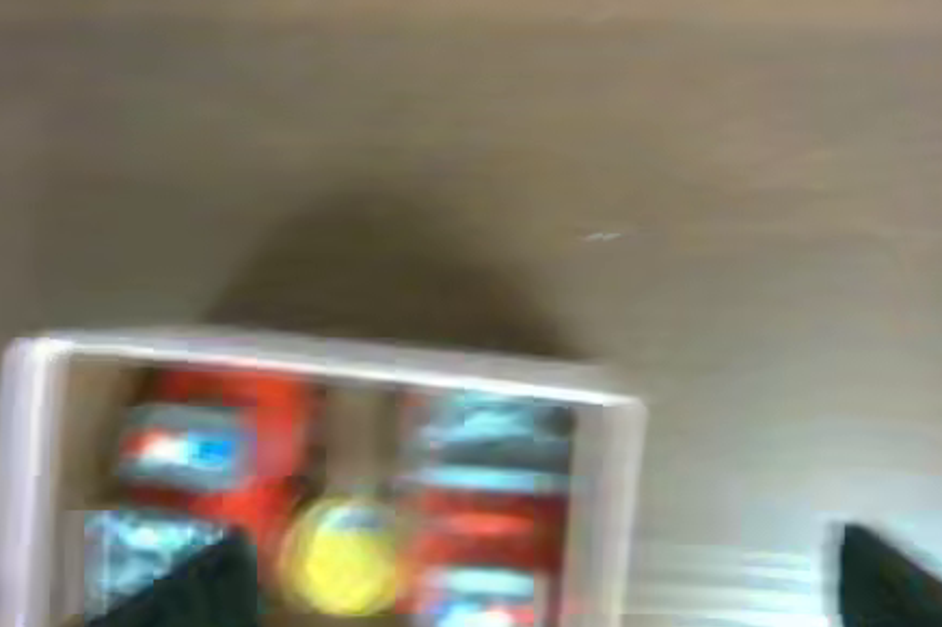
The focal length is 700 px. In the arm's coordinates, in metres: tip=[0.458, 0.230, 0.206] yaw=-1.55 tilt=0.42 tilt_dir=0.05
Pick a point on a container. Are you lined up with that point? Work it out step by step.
Container: at (70, 372)
Spot straight below the gripper: (534, 402)
Error right in the picture ≈ -0.150 m
Error up in the picture ≈ 0.011 m
Picture right, in the arm's axes = (cos(yaw), sin(yaw)) = (cos(-1.55), sin(-1.55)) = (0.021, -1.000)
Picture up, in the arm's axes = (-sin(yaw), cos(yaw)) = (1.000, 0.021)
Move = error right × picture right + error up × picture up = -0.150 × (0.021, -1.000) + 0.011 × (1.000, 0.021) = (0.008, 0.150) m
New position = tip + move = (0.458, 0.230) + (0.008, 0.150) = (0.466, 0.380) m
Distance to move = √(0.008² + 0.150²) = 0.150 m
Lined up (within 0.02 m)? 0.150 ≥ 0.02, so no
